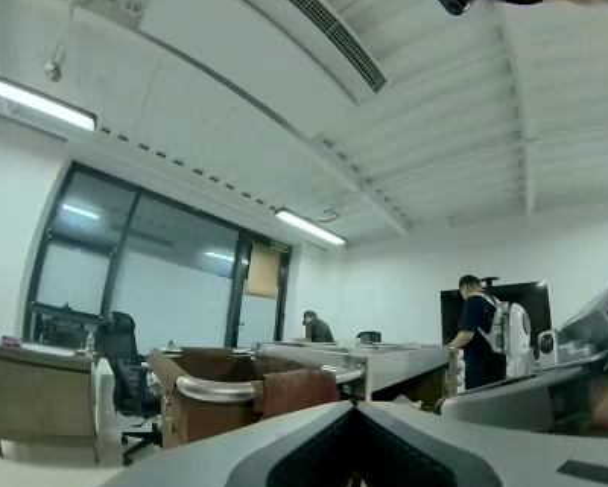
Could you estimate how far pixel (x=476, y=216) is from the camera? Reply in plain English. I'd estimate 2.84 m.
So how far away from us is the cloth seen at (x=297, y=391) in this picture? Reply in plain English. It's roughly 0.29 m from the lens.
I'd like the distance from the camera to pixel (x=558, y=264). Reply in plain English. Its depth is about 1.84 m.
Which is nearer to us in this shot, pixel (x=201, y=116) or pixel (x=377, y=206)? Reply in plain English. It looks like pixel (x=201, y=116) is nearer.
